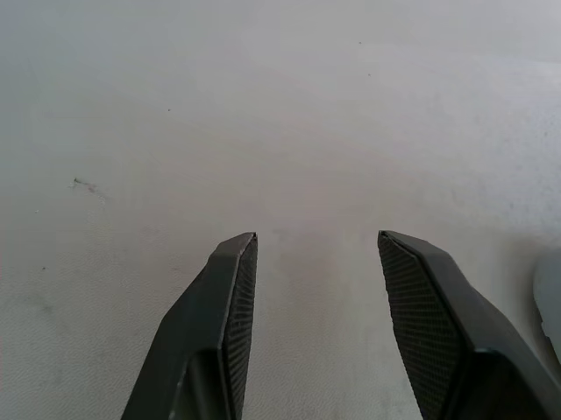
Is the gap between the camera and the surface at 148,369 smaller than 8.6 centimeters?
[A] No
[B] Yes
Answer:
B
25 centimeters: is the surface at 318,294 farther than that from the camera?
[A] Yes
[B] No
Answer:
B
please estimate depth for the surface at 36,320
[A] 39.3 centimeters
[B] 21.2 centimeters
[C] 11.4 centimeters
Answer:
C
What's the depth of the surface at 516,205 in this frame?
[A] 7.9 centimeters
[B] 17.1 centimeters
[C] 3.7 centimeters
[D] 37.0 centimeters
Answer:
B
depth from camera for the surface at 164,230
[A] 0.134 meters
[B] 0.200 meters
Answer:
A
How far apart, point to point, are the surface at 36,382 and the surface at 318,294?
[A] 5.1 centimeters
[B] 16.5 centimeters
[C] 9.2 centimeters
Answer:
C
